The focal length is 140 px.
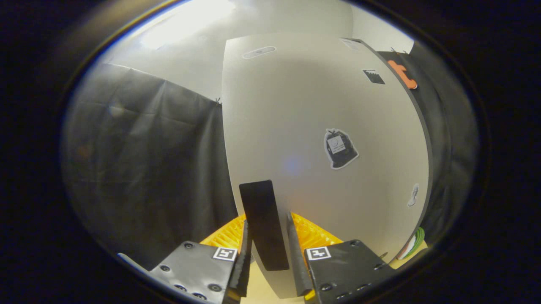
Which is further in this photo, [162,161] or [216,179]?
[216,179]

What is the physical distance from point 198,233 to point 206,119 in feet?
2.70

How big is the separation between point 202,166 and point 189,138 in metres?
0.21

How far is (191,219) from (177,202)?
0.13 m

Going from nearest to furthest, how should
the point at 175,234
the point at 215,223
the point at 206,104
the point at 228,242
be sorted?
the point at 228,242, the point at 175,234, the point at 215,223, the point at 206,104

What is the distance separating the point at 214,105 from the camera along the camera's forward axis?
0.91 meters

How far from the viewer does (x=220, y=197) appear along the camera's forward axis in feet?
2.56

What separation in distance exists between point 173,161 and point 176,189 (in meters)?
0.16

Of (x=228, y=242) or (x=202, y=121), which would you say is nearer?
(x=228, y=242)

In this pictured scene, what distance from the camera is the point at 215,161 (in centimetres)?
82.5

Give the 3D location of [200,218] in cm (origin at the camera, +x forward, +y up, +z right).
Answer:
(61.4, -38.6, -39.9)

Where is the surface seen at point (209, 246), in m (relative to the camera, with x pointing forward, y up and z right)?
(0.066, -0.068, -0.043)

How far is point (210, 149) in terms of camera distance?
81.6cm

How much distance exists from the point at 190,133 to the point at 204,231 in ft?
2.14

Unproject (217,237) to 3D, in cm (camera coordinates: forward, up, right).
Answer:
(8.7, -7.4, -4.5)

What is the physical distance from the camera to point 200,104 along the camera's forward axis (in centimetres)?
79.6

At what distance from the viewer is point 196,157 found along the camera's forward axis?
714 mm

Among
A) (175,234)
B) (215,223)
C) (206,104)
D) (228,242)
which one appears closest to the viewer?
(228,242)

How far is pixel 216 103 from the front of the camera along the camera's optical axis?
0.94 m

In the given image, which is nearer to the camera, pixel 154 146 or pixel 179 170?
pixel 154 146

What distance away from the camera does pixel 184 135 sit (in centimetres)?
65.2

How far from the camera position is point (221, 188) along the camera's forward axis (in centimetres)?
80.6

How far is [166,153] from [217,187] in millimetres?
389
